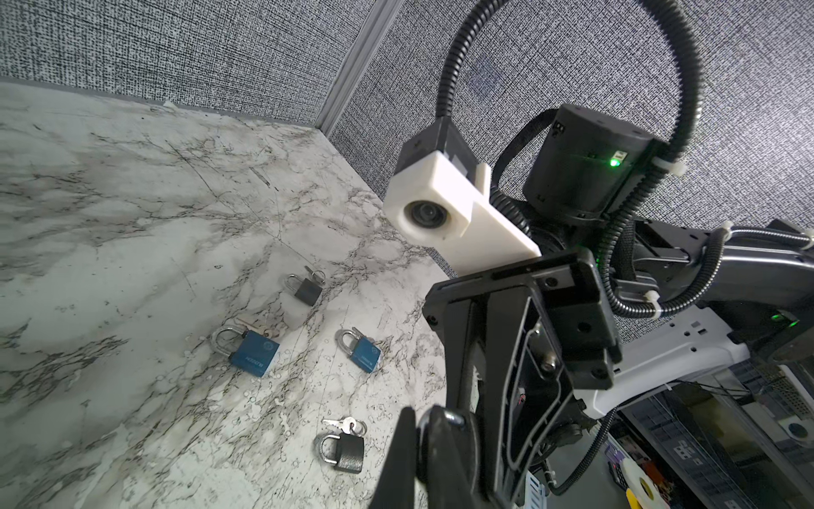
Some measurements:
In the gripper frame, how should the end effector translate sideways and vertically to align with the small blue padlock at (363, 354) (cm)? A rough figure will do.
7cm left, 19cm down
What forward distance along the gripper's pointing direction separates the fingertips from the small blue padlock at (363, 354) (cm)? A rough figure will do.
23cm
